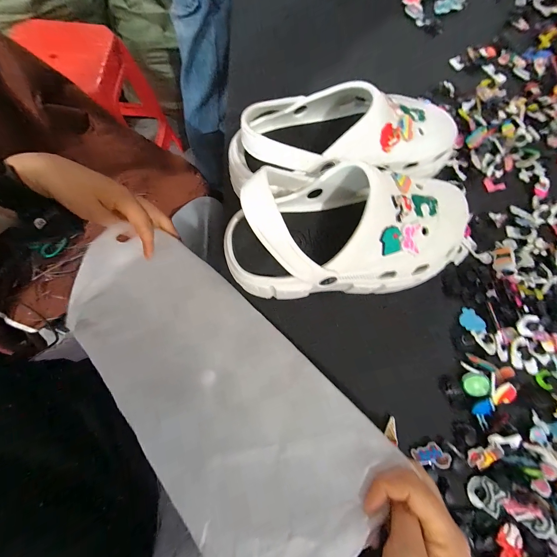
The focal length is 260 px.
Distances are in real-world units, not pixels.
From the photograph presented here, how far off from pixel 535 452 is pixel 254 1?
2.722ft

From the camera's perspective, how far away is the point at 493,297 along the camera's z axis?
310 millimetres

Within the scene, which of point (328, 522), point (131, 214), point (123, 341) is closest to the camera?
point (328, 522)

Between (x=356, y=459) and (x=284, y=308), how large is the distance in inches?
5.84

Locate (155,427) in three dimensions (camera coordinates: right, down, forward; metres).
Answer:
(-0.112, 0.135, 0.239)

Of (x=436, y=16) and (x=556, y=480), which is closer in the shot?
(x=556, y=480)

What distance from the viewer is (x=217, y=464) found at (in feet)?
0.712

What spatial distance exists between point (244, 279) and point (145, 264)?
163 mm

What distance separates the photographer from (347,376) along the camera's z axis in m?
0.290

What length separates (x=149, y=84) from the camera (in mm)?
1066

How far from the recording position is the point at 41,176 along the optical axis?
287mm

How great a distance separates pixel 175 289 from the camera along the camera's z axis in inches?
12.37

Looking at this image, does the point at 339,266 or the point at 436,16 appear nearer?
the point at 339,266

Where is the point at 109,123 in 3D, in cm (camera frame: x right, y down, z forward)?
(-41.7, -38.3, 65.0)

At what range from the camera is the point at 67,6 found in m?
0.829

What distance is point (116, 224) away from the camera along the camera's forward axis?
32.1 cm

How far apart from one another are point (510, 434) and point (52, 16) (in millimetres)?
1474

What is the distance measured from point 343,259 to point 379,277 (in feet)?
0.169

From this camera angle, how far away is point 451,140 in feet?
0.968

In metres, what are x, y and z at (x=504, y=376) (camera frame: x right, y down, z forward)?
(0.244, 0.105, 0.284)

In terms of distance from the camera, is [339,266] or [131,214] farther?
[131,214]

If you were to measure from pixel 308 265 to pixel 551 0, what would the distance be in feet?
2.323

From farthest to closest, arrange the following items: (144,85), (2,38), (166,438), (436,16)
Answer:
(144,85), (2,38), (436,16), (166,438)
